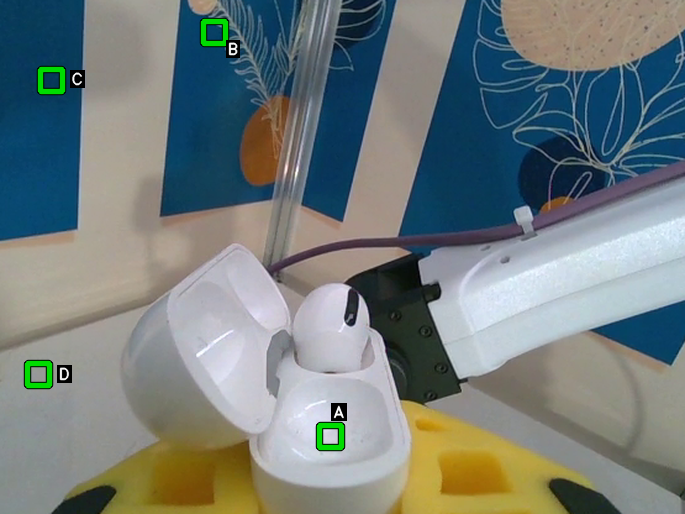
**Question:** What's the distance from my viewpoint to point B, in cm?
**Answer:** 65.9 cm.

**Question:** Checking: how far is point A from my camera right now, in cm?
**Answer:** About 6.0 cm from the camera.

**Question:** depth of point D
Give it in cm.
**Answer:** The depth is 53.3 cm.

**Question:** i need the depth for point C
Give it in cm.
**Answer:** Maybe 50.9 cm.

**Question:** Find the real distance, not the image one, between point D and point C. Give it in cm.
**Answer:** Just about 32.6 cm.

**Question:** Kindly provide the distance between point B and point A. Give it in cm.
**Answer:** Straight line: 70.8 cm.

